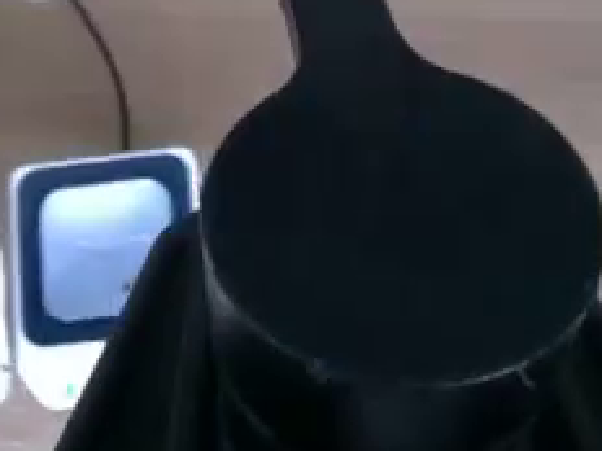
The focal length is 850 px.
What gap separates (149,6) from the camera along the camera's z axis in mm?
562

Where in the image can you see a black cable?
(112, 63)

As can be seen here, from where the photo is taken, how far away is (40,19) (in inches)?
21.95

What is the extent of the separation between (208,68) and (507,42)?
0.617 feet

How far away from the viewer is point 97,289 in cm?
40.6

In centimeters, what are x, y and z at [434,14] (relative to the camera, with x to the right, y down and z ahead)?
(8.6, -13.5, 55.4)

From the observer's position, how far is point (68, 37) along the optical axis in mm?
551

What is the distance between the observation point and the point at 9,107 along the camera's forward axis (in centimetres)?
52.7

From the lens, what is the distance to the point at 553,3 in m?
0.554

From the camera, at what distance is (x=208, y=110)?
1.723 feet

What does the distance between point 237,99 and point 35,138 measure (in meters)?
0.126

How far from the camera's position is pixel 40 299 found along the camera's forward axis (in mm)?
403

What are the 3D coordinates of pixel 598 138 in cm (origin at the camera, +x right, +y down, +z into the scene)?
(17.5, -5.1, 50.9)

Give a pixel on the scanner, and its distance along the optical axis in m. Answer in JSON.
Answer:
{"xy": [94, 252], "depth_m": 0.412}
